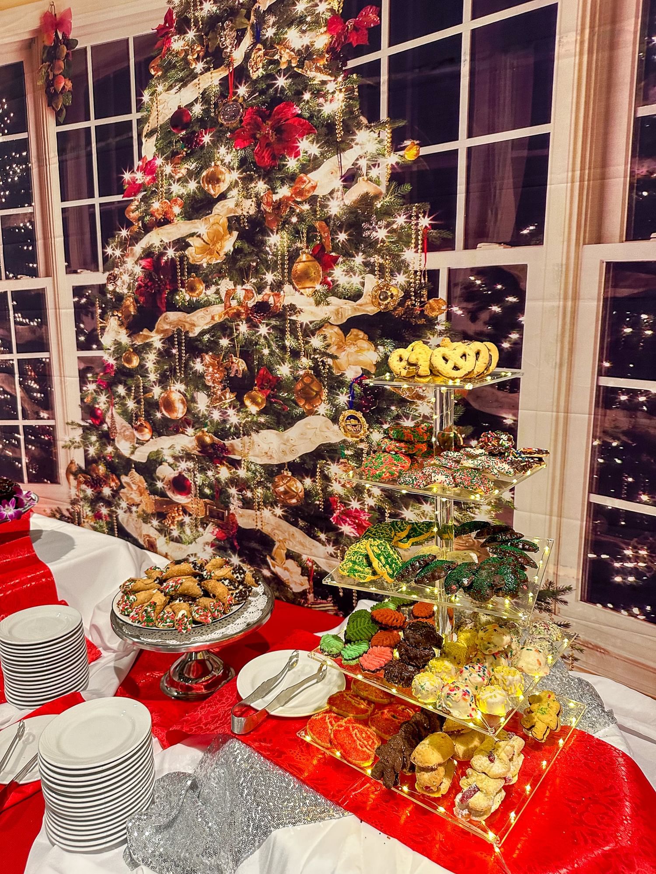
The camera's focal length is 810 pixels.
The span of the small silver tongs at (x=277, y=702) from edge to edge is 0.05 metres.
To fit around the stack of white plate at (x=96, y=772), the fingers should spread 0.17 metres.
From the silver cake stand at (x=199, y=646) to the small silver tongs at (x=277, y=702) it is 0.20 metres.
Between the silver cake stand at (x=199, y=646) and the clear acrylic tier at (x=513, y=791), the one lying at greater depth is the silver cake stand.
